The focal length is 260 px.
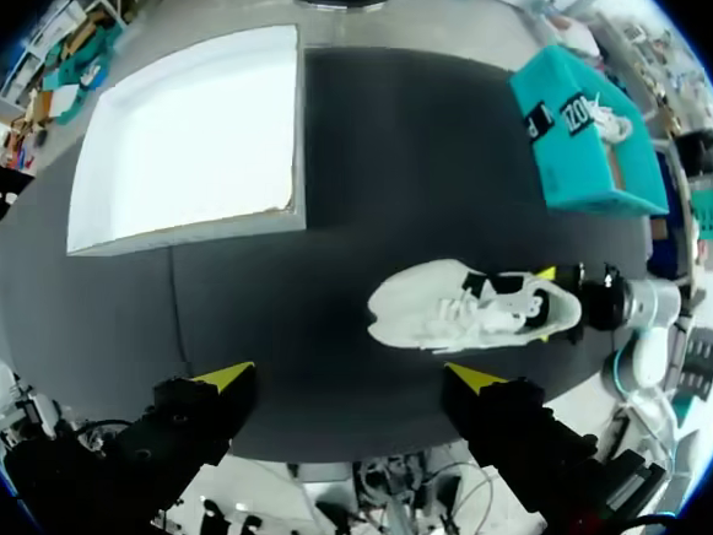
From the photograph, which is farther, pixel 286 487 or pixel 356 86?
pixel 286 487

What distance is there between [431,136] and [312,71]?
219 mm

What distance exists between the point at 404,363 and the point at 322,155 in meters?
0.31

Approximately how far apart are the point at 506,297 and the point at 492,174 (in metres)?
0.21

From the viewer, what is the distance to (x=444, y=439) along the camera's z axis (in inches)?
13.94

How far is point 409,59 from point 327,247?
36.6 centimetres

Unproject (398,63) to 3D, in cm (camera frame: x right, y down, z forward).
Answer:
(7.3, -35.1, 34.0)

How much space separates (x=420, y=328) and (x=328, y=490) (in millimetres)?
998

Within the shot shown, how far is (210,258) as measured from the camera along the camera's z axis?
318mm

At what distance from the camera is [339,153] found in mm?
333

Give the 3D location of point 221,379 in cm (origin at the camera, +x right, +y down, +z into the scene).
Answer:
(-4.6, 3.9, 7.4)

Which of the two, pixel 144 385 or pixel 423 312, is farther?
pixel 144 385

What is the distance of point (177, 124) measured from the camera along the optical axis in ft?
1.01

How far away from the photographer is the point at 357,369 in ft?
1.11

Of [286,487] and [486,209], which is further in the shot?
[286,487]

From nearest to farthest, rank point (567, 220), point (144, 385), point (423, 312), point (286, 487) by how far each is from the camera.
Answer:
point (423, 312), point (144, 385), point (567, 220), point (286, 487)

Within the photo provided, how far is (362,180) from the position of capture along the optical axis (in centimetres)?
33.6

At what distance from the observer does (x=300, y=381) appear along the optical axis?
33.2cm

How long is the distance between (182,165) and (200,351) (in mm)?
286

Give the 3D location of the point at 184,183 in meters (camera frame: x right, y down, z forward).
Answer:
(-0.257, -0.127, 0.313)

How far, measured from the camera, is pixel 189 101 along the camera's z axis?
0.31 meters

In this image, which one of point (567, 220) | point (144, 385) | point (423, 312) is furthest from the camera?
point (567, 220)

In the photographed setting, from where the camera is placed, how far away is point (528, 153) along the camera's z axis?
1.189 feet
